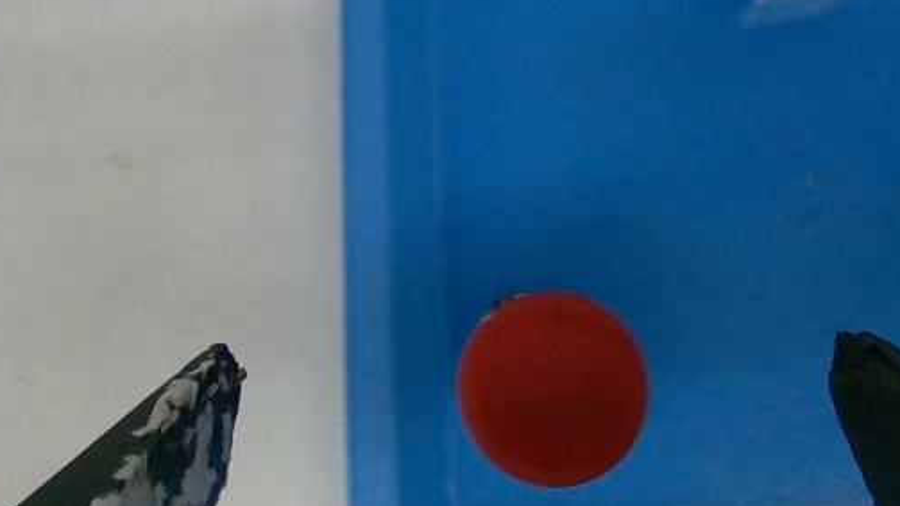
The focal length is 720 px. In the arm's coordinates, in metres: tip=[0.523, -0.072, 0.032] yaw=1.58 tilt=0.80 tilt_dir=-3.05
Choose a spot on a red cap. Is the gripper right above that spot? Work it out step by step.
Red cap: pixel (551, 387)
Where the gripper would land: (545, 369)
Gap right in the picture ~ 0.001 m
Gap up in the picture ~ -0.003 m
Picture right, in the arm's axes = (cos(yaw), sin(yaw)) = (cos(1.58), sin(1.58)) = (-0.009, 1.000)
Picture up, in the arm's axes = (-sin(yaw), cos(yaw)) = (-1.000, -0.009)
Move = gap right * picture right + gap up * picture up = 0.001 * (-0.009, 1.000) + (-0.003) * (-1.000, -0.009) = (0.003, 0.001) m
Target = tip + move = (0.523, -0.072) + (0.003, 0.001) = (0.526, -0.071) m
Distance to move = sqrt(0.003**2 + 0.001**2) = 0.003 m
Lined up (within 0.02 m)? 0.003 < 0.02, so yes
